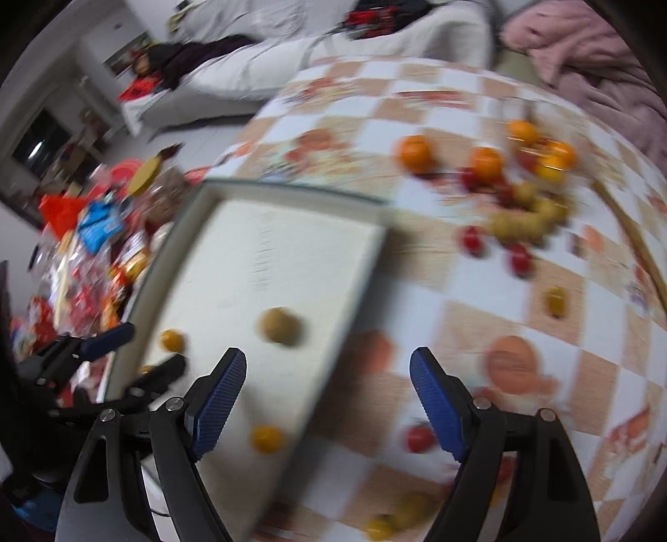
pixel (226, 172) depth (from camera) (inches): 11.5
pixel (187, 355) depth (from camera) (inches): 8.1
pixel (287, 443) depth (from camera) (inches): 6.3
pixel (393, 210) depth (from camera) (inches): 8.2
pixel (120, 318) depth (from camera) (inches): 15.7
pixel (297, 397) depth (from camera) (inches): 6.7
